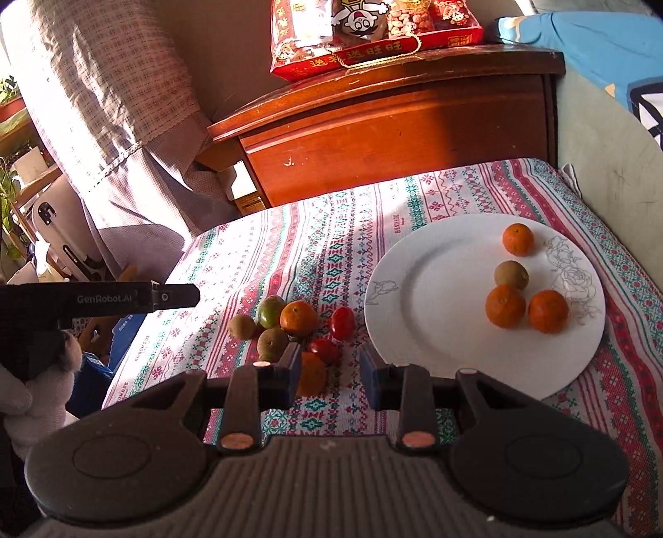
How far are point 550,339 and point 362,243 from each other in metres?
0.214

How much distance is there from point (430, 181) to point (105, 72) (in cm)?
62.8

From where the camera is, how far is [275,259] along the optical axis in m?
0.377

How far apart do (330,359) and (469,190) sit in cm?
26.4

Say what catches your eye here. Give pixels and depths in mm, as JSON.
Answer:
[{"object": "white plate", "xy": [435, 290], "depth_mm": 252}, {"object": "checked curtain", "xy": [116, 104], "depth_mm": 425}, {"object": "kiwi", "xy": [511, 275], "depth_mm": 210}, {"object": "patterned cloth", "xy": [332, 232], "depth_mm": 371}, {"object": "green fruit", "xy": [272, 311], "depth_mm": 281}]

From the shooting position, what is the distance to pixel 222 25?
1.858 ft

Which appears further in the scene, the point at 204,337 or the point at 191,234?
the point at 191,234

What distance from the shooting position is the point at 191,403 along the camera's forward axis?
0.068 m

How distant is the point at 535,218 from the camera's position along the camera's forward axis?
271 millimetres

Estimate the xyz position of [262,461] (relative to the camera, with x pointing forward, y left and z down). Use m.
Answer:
(0.050, 0.012, 0.035)

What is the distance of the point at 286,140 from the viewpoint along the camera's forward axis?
39.7cm

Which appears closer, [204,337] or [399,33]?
[204,337]

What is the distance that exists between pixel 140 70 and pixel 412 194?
23.20 inches

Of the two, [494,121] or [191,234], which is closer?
[494,121]

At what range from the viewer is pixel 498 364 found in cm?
18.3

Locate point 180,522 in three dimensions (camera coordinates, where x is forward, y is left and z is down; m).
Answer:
(0.032, 0.023, 0.038)

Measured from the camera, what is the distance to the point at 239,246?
0.432 metres

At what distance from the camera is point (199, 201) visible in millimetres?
602
